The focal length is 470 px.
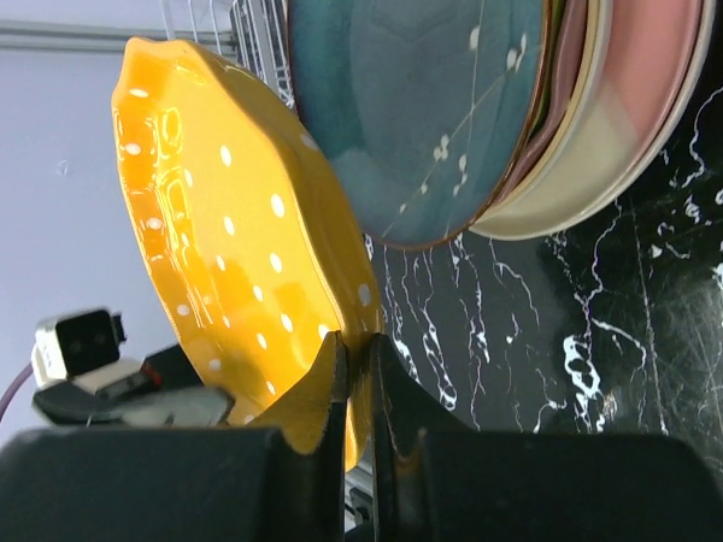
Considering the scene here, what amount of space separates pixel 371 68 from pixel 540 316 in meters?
0.208

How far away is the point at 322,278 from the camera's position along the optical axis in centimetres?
12.9

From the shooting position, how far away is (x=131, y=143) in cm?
23.3

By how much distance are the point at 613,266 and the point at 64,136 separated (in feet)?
2.507

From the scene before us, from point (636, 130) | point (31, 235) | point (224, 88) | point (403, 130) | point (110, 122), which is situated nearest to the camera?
point (224, 88)

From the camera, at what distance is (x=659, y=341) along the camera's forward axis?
272 millimetres

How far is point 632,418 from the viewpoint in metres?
0.296

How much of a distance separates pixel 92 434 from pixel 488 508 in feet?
0.094

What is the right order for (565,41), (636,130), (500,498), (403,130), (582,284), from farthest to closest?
1. (582,284)
2. (403,130)
3. (636,130)
4. (565,41)
5. (500,498)

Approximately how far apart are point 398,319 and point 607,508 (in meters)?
0.481

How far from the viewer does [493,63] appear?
0.692 ft

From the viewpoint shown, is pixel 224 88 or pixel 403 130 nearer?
pixel 224 88

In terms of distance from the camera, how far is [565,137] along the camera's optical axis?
0.712 feet

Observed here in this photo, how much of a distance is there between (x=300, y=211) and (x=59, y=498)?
102 millimetres

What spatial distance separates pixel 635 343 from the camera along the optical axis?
0.285m

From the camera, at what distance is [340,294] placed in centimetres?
13.1

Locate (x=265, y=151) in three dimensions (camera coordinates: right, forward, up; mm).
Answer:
(-28, 137, 35)

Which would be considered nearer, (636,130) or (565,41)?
(565,41)

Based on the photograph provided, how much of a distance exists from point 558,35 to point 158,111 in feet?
0.571

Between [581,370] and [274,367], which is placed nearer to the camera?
[274,367]

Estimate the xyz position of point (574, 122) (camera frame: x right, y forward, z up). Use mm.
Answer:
(96, 212, 67)

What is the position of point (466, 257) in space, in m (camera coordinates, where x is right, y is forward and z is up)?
(0.089, 0.399, 0.012)

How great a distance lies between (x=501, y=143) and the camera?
0.205 m
